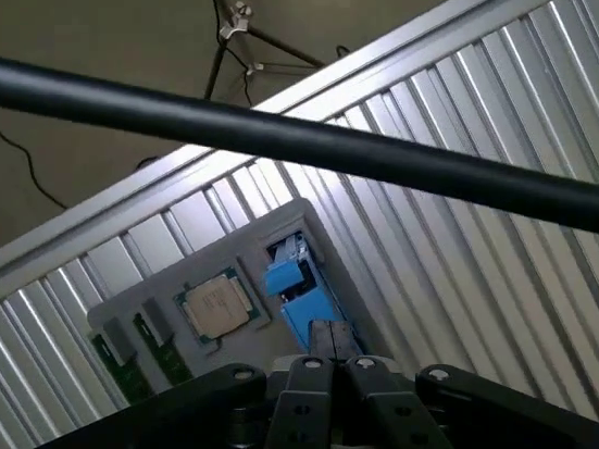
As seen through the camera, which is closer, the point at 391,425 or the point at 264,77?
the point at 391,425

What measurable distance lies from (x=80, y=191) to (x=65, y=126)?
18.4 cm

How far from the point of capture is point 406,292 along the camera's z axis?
351 mm

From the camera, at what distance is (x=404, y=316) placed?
1.157 feet

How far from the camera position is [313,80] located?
336mm

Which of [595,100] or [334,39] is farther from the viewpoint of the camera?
[334,39]

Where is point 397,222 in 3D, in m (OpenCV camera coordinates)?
(0.079, -0.002, 0.346)

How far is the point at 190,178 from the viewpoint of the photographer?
0.343 metres

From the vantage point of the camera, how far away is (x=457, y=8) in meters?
0.328

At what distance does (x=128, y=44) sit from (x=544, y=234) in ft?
3.783

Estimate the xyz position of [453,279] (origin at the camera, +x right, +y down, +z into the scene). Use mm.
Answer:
(126, 45, 350)

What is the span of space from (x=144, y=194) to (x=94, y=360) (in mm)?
149

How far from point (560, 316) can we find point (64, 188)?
120.9 cm

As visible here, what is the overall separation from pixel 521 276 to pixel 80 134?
1.168 meters

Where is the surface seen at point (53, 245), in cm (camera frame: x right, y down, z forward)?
(-20.3, 1.7, 35.0)

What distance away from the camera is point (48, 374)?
0.362 m

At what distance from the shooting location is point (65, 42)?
3.779ft

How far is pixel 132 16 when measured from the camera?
1.142 m

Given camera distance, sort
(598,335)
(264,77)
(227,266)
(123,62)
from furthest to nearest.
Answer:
(123,62)
(264,77)
(598,335)
(227,266)

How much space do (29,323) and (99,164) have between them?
90.7 centimetres

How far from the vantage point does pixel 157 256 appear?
347 millimetres

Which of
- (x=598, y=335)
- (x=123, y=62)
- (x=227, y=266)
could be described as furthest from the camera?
(x=123, y=62)

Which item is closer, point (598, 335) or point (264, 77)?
point (598, 335)
